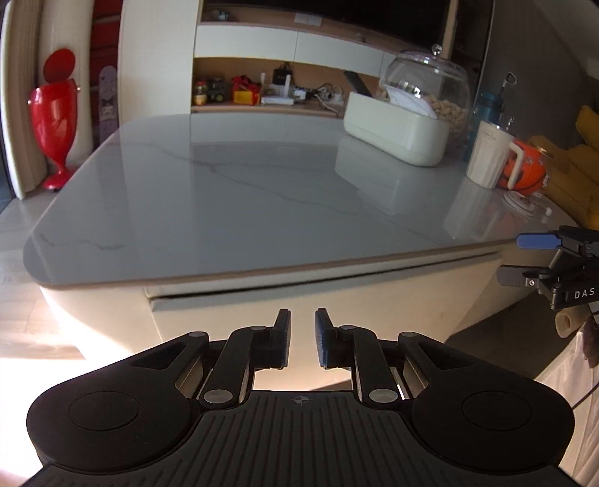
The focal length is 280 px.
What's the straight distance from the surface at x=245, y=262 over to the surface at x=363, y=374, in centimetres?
15.8
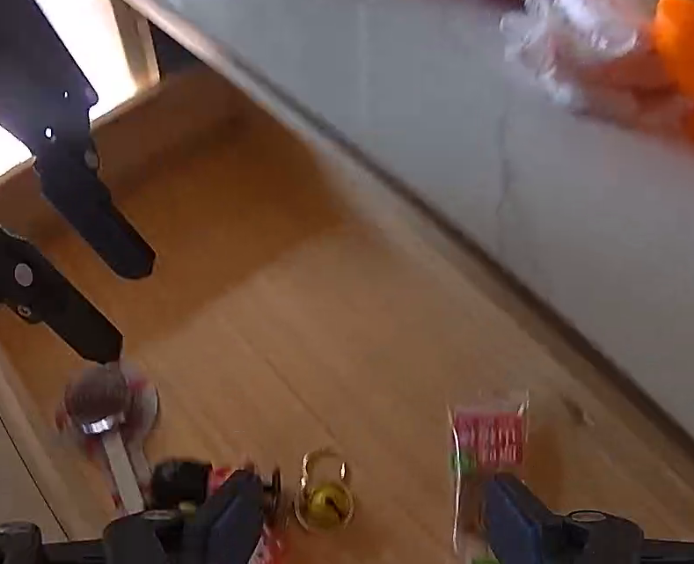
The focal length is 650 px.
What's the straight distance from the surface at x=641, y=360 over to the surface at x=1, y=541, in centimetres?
16.3
